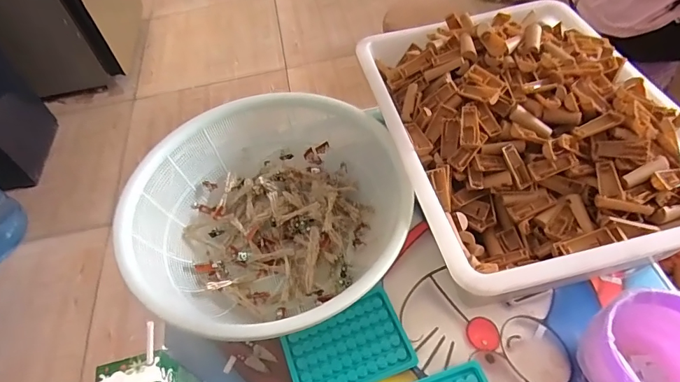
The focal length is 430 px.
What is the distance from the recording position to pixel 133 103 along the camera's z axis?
5.326 ft

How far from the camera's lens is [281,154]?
0.616m

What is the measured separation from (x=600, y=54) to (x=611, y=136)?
0.481 feet

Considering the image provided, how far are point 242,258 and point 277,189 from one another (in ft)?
0.331

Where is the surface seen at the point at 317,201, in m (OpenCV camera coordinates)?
(-0.029, 0.014, 0.569)

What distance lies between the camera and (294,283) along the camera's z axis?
516 mm

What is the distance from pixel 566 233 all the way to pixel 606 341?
0.112 metres

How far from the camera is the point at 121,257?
0.444 metres

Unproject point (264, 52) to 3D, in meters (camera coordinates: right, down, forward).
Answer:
(-0.308, -0.566, 1.750)

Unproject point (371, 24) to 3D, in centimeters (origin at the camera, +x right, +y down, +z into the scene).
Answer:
(13.0, -69.1, 177.8)

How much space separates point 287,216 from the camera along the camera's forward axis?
559 mm

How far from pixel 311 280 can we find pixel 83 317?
2.875 feet

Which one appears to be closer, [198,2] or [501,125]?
[501,125]

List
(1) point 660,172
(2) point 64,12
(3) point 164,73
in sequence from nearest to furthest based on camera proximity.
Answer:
(1) point 660,172 < (2) point 64,12 < (3) point 164,73

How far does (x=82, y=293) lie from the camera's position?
1.140m

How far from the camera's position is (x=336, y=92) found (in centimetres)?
155.1

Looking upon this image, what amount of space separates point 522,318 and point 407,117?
27.2 centimetres

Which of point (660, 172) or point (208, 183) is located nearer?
point (660, 172)

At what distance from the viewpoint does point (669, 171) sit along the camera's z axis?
1.461 ft

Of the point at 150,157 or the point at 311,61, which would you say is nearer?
the point at 150,157

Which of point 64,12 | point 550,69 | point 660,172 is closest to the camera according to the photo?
point 660,172

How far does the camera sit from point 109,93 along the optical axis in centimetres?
167.4

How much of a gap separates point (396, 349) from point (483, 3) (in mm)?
1732
